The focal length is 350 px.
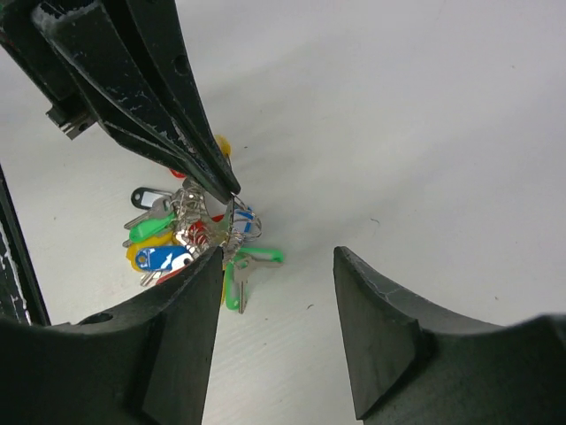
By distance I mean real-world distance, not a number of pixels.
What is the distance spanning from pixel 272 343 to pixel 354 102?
259 millimetres

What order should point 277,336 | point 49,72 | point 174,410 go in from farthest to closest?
point 277,336 > point 49,72 > point 174,410

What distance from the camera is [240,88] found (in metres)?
0.382

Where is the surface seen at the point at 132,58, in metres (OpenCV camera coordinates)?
(-0.061, -0.063, 0.139)

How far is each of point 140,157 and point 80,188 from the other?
0.066 meters

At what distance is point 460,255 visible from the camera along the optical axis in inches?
12.51

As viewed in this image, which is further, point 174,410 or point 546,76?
point 546,76

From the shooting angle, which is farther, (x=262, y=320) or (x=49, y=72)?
(x=262, y=320)

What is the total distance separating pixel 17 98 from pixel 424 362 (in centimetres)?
48.5

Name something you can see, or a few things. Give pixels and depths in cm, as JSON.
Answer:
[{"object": "green-headed key", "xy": [240, 263], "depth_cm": 31.5}]

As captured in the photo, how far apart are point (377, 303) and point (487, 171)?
1.060 ft

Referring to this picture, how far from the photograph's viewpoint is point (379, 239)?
12.77 inches

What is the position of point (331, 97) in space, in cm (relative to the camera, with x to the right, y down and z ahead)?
(5.3, -12.6, 37.5)

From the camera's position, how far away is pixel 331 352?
0.964ft

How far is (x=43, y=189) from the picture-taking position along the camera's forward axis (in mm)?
349

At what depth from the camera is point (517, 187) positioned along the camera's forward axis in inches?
13.32

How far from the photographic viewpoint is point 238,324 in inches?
11.91

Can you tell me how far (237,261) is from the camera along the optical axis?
0.316 m
